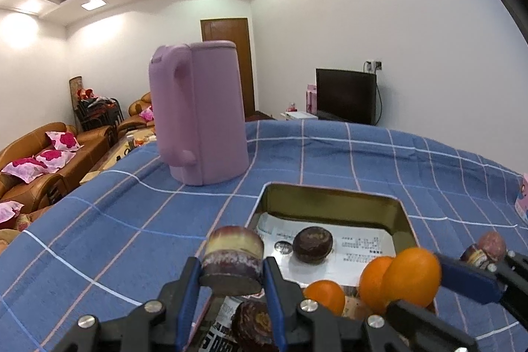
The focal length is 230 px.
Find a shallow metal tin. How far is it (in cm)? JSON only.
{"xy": [330, 199], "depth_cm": 22.2}
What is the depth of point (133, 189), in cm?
32.6
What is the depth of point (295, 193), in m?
0.233
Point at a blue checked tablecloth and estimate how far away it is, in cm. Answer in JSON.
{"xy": [108, 220], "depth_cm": 26.5}
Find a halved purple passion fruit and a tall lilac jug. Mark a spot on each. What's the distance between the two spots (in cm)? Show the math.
Halved purple passion fruit: at (232, 264), depth ~ 10.4 cm
Tall lilac jug: at (201, 112), depth ~ 29.0 cm
Gap across the image ~ 16.1 cm
Depth gap = 29.0 - 10.4 = 18.6 cm
Straight-line distance = sqrt(gap across the image**2 + depth gap**2) = sqrt(16.1**2 + 18.6**2) = 24.6 cm
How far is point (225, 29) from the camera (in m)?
3.239
